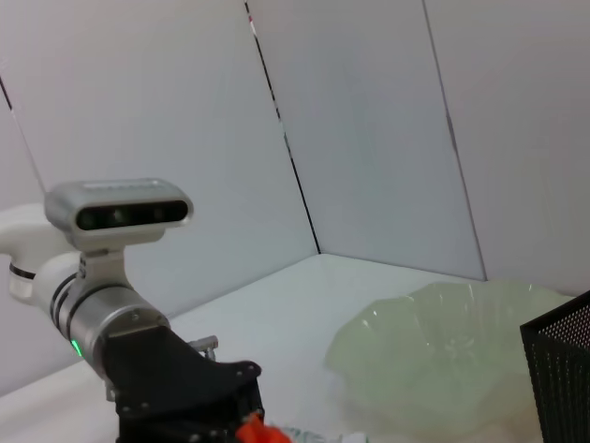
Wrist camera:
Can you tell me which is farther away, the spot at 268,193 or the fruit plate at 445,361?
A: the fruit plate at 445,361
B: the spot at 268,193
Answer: B: the spot at 268,193
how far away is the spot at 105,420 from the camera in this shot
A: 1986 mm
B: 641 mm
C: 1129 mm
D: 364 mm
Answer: B: 641 mm
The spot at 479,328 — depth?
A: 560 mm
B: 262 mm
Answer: A: 560 mm
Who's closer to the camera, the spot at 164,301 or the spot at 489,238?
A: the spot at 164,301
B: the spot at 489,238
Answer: B: the spot at 489,238
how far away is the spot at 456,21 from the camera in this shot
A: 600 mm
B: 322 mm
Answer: A: 600 mm
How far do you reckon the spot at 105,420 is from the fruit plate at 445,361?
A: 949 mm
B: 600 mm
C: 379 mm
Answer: C: 379 mm
